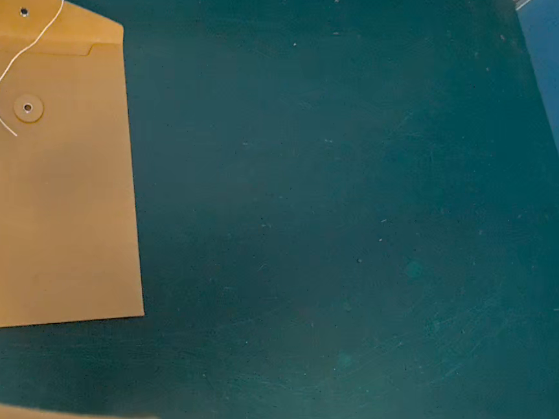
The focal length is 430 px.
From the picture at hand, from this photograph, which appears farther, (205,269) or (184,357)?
(205,269)

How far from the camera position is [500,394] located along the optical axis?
0.479 m

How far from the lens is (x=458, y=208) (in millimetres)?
518

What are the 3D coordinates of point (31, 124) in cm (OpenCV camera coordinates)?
(-20.6, -6.7, 33.1)

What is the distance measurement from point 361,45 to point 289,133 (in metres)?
0.139

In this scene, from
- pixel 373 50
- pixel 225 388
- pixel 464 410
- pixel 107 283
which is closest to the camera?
pixel 107 283

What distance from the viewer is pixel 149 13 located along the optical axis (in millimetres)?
411

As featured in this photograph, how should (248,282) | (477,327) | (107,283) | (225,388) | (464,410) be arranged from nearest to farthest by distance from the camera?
1. (107,283)
2. (225,388)
3. (248,282)
4. (464,410)
5. (477,327)

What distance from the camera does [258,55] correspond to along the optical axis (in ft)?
1.491

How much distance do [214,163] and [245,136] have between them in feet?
0.138

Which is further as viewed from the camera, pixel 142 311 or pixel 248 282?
pixel 248 282

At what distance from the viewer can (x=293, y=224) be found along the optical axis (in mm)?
423

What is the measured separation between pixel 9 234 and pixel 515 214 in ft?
1.697

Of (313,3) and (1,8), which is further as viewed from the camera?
(313,3)

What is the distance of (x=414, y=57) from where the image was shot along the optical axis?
548mm

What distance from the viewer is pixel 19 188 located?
0.313 metres

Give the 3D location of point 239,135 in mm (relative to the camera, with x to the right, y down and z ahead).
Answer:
(-41, -64, 421)

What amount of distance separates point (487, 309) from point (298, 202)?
223 mm

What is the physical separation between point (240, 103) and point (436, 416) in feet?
1.080

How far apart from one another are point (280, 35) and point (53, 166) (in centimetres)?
26.5

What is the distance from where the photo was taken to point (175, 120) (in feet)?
1.294

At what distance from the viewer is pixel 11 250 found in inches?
11.76

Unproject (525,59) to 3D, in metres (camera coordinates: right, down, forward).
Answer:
(0.277, -0.162, 0.630)
